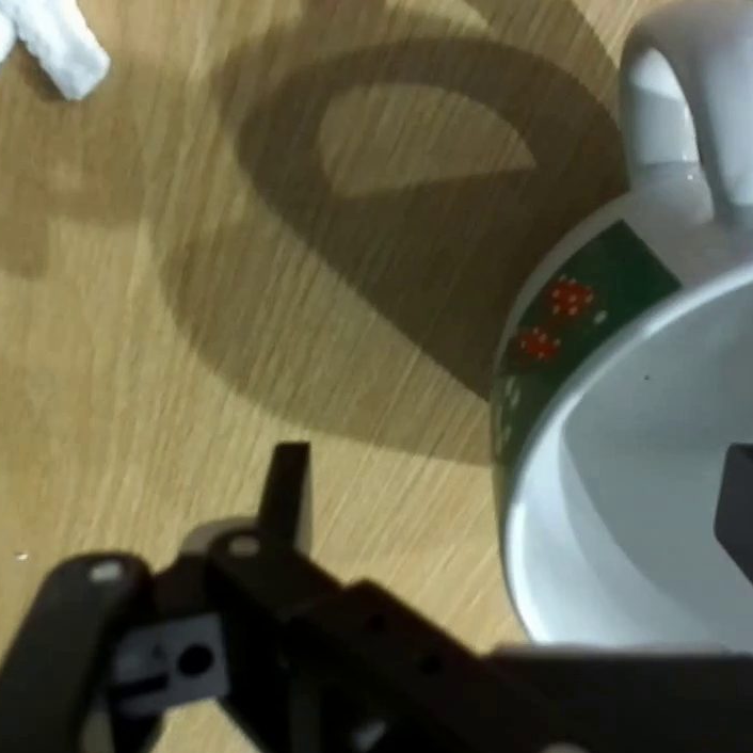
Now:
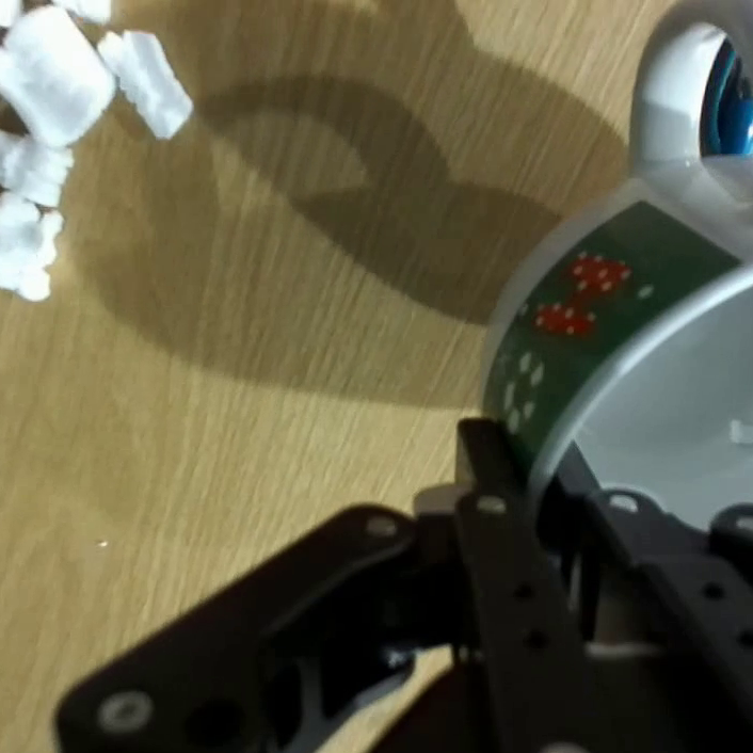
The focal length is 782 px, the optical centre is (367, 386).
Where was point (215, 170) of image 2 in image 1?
[140, 140]
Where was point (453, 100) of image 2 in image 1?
[423, 66]
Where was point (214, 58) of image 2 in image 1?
[135, 3]
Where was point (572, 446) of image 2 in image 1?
moved
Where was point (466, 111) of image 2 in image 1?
[438, 80]
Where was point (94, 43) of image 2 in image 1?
out of view
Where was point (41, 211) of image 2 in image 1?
out of view
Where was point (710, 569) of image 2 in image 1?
on the gripper
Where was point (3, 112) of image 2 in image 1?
out of view
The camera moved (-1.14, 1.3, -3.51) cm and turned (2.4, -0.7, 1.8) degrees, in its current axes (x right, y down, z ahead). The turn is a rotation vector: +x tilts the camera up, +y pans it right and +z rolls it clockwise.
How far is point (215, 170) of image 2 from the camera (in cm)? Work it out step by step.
In image 1: (140, 140)
Lens distortion: small
Corrected for the turn = (140, 140) rotated by (-2.4, 0.7, -1.8) degrees = (146, 183)
Parallax in x = 146 - 215 = -69 px
Pixels from centre = 146 - 367 = -221 px
Depth = (focal length * move right - pixels from centre * move ahead) / parallax = (782 * (-1.14) - (-221) * (-3.51)) / (-69) = (-891.48 - 775.71) / (-69) = -1667.19 / (-69) = 24.2 cm
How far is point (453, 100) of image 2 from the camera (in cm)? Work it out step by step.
In image 1: (423, 66)
Lens distortion: small
Corrected for the turn = (423, 66) rotated by (-2.4, 0.7, -1.8) degrees = (422, 102)
Parallax in x = 422 - 453 = -31 px
Pixels from centre = 422 - 367 = 55 px
Depth = (focal length * move right - pixels from centre * move ahead) / parallax = (782 * (-1.14) - 55 * (-3.51)) / (-31) = (-891.48 - (-193.05)) / (-31) = -698.43 / (-31) = 22.5 cm
